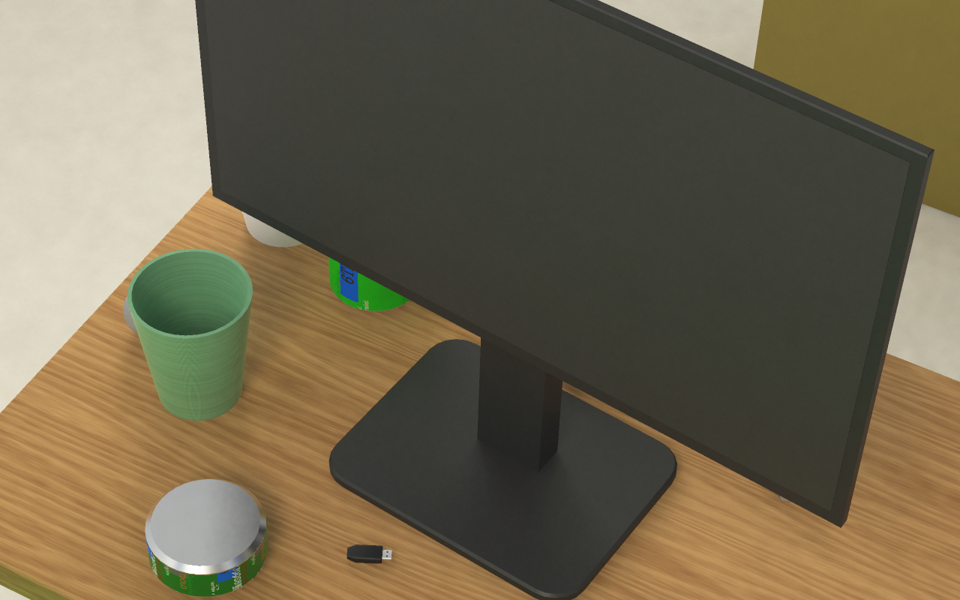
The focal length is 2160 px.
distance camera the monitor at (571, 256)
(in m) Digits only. 1.40
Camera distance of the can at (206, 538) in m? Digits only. 1.51
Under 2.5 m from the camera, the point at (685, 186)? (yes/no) yes
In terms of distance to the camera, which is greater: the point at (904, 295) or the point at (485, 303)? point at (904, 295)
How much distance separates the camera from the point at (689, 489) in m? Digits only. 1.59
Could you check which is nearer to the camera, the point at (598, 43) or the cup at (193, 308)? point at (598, 43)
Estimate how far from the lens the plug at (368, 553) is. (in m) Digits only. 1.54
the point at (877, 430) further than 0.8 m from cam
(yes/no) yes
